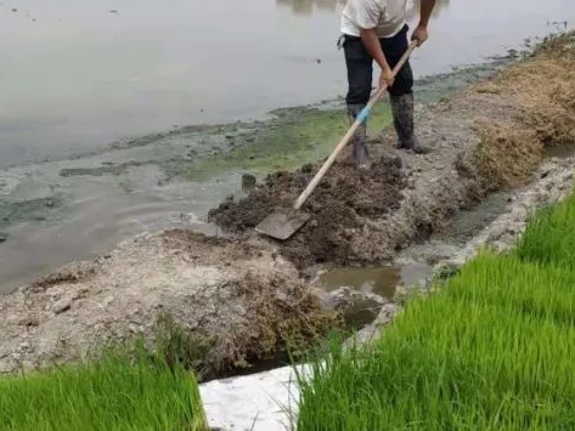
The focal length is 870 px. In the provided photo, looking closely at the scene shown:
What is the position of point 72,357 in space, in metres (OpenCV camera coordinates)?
(-0.89, 0.59, 3.56)

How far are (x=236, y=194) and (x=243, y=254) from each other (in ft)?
5.12

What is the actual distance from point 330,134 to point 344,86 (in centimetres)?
204

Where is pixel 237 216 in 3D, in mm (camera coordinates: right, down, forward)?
(-311, 8, 5394)

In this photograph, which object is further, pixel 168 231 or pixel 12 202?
pixel 12 202

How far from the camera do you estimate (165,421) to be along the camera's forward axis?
2493 mm

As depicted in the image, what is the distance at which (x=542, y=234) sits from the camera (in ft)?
12.5

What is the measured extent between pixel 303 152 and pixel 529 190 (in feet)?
6.13

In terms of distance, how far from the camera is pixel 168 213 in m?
5.84

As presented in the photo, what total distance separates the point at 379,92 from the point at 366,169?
1.71 feet

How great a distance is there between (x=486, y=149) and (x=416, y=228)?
1462 millimetres

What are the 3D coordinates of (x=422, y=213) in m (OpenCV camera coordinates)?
(0.85, -0.02, 5.62)

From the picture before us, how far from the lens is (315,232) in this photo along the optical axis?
510cm

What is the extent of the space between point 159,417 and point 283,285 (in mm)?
1867

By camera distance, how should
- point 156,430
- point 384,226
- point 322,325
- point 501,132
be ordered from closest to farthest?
point 156,430 < point 322,325 < point 384,226 < point 501,132

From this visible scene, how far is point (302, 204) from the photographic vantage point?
5342mm

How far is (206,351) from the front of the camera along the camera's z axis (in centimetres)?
385

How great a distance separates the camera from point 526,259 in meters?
3.68

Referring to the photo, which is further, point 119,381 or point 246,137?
point 246,137

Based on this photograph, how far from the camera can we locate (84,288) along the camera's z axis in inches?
164

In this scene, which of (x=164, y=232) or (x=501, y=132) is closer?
(x=164, y=232)

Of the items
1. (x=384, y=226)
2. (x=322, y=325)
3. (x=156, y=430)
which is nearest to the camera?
(x=156, y=430)

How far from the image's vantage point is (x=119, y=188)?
634 cm
